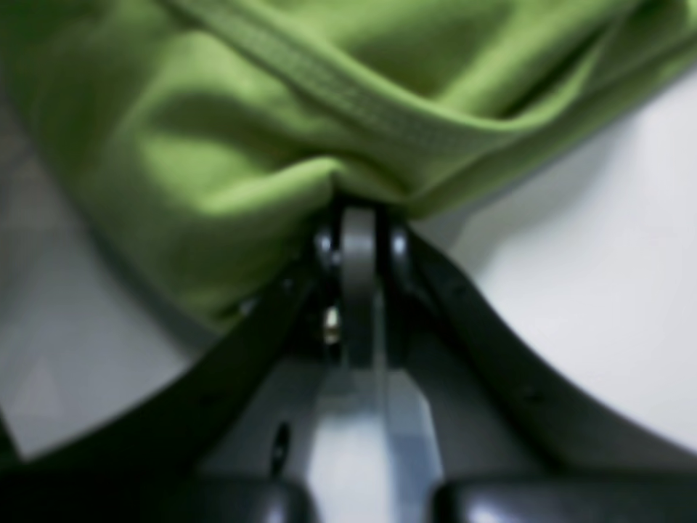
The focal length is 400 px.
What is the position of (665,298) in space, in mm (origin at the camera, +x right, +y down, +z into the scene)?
(82, 10, 97)

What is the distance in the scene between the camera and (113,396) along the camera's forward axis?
0.124 meters

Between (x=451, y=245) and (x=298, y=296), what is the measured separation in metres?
0.048

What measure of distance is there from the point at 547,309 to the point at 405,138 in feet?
0.191

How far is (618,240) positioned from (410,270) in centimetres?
5.9

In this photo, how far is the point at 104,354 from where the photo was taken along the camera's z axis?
0.125 meters

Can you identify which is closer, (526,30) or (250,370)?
(250,370)

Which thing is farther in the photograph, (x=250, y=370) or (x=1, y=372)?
(x=1, y=372)

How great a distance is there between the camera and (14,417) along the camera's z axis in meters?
0.131

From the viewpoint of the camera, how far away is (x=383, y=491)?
0.354ft

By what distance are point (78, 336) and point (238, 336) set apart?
84 millimetres

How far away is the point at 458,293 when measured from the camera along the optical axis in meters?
0.078

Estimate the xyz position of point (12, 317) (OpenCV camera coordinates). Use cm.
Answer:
(-10.6, 1.8, 13.2)

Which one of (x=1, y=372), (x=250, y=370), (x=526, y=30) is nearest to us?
(x=250, y=370)

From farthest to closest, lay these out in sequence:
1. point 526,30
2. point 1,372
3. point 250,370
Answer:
point 1,372 > point 526,30 > point 250,370

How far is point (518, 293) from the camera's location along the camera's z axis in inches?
4.10

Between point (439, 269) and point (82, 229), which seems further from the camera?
point (82, 229)

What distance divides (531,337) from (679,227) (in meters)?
0.048

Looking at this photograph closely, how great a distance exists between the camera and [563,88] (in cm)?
10.1

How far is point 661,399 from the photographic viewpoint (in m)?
0.096

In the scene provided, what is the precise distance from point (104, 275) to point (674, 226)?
16.3cm

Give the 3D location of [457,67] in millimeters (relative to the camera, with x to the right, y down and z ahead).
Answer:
(28, -50, 102)

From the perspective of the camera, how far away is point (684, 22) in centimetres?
9.7
